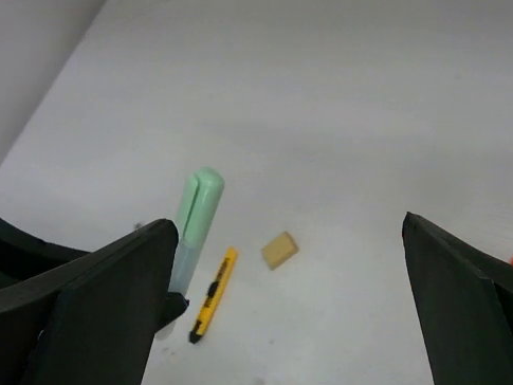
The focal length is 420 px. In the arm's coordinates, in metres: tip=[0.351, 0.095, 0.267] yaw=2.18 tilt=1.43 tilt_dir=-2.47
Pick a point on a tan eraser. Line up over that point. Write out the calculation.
Tan eraser: at (281, 249)
Going straight down, the gripper lands at: (421, 337)
Gap right in the picture ≈ -0.120 m
Gap up in the picture ≈ 0.091 m
Picture right, in the arm's axes = (cos(yaw), sin(yaw)) = (cos(2.18), sin(2.18)) = (-0.572, 0.820)
Picture up, in the arm's axes = (-sin(yaw), cos(yaw)) = (-0.820, -0.572)
Move = gap right × picture right + gap up × picture up = -0.120 × (-0.572, 0.820) + 0.091 × (-0.820, -0.572) = (-0.006, -0.150) m
Goal = tip + move = (0.351, 0.095) + (-0.006, -0.150) = (0.345, -0.055) m
Length of the move = √((-0.006)² + (-0.150)²) = 0.150 m
Already lined up (within 0.02 m)? 0.150 ≥ 0.02, so no
